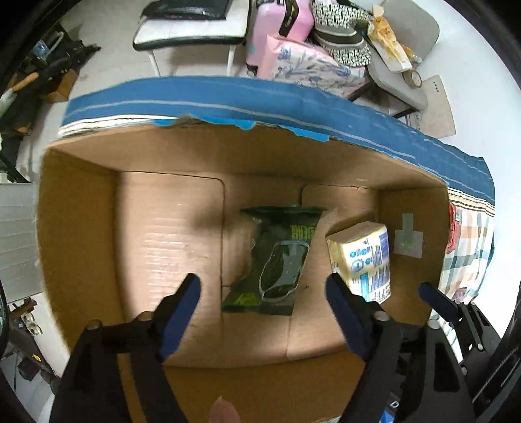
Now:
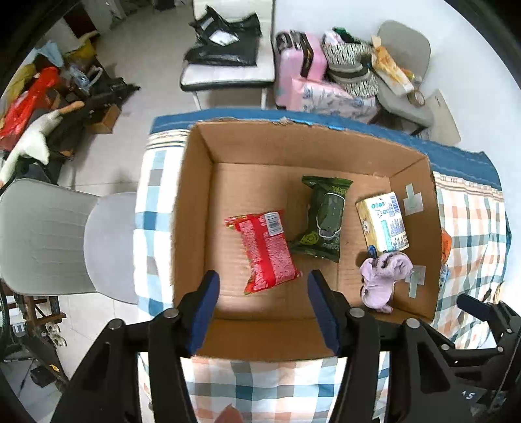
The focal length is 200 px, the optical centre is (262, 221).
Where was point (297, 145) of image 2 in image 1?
[230, 155]
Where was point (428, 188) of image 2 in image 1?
[437, 233]
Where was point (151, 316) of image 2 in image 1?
hidden
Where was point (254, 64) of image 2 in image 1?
[223, 18]
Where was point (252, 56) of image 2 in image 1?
[222, 9]
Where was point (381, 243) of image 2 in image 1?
hidden
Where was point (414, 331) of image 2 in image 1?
on the gripper
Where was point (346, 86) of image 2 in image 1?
[333, 51]
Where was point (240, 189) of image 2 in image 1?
[152, 215]
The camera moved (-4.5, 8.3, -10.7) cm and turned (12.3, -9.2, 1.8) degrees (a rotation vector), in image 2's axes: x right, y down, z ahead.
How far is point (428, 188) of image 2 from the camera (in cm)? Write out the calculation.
Match in image 1: (437, 233)
Lens distortion: too large to triangulate
Estimated depth ~ 21.7 cm
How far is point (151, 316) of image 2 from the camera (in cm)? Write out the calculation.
Match in image 1: hidden, so can't triangulate
Estimated depth ~ 26.6 cm
